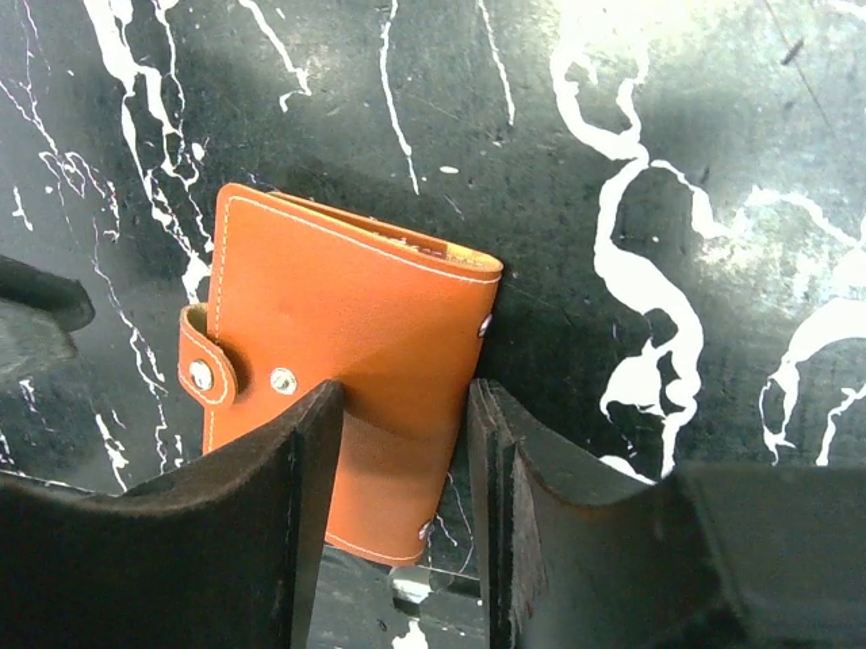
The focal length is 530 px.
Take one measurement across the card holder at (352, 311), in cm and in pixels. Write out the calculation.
Actual span ≈ 8.6 cm
Opposite edges: (180, 333), (464, 416)
Apparent span = √((464 - 180)² + (416 - 333)²) = 296 px
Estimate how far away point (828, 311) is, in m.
0.114
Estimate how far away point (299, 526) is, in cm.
10.5
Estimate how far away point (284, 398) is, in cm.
15.5
